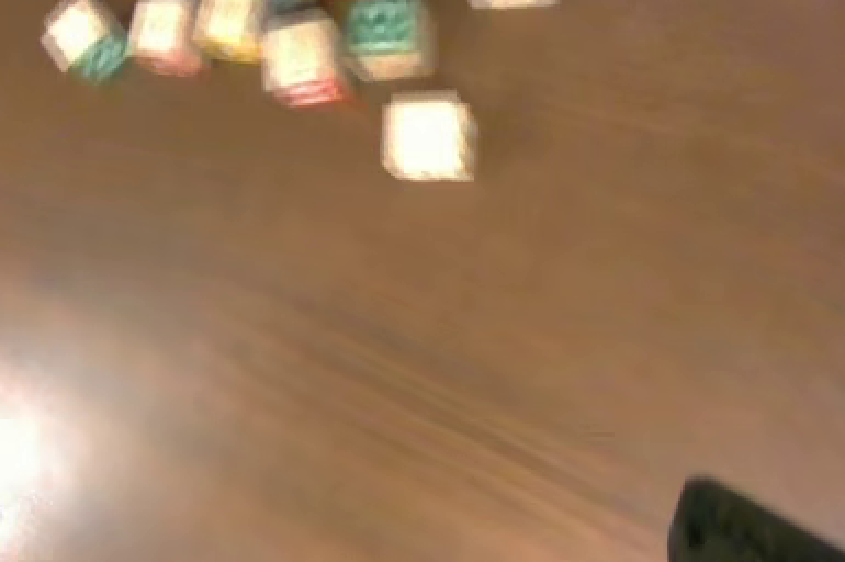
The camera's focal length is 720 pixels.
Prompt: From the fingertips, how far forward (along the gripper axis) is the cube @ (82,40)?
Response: 34.0 cm

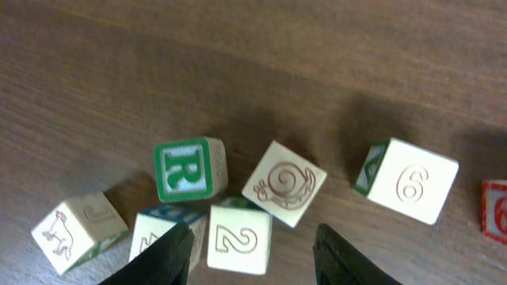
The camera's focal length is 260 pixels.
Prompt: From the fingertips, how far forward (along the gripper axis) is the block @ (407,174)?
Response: 2.7 cm

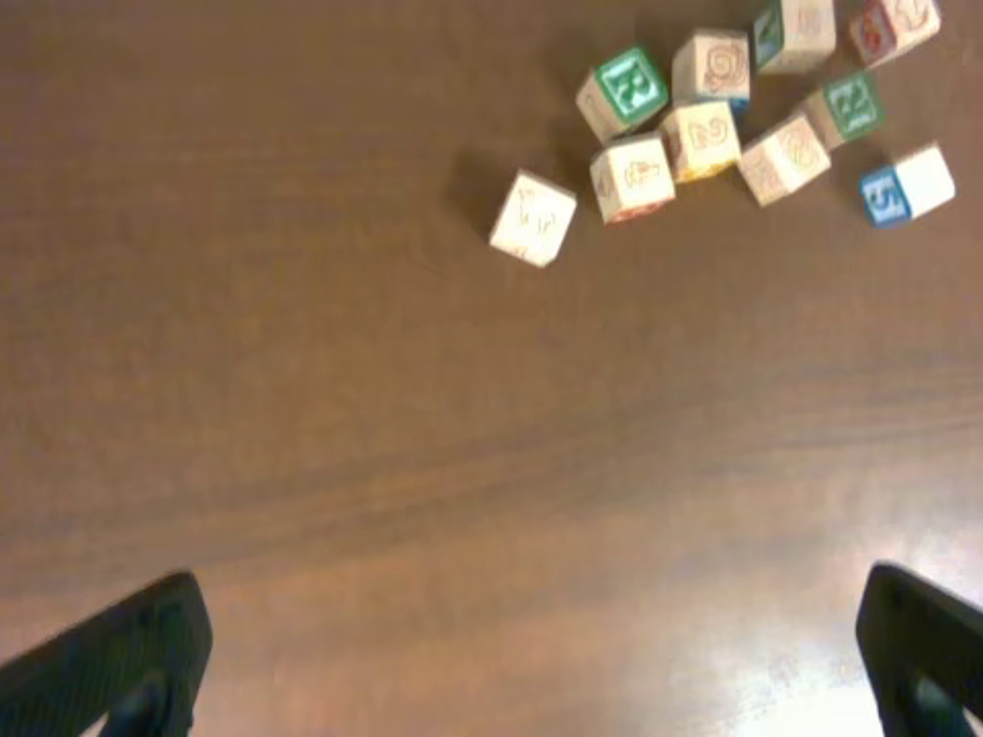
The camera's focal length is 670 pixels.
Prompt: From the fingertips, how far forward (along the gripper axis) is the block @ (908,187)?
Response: 29.1 cm

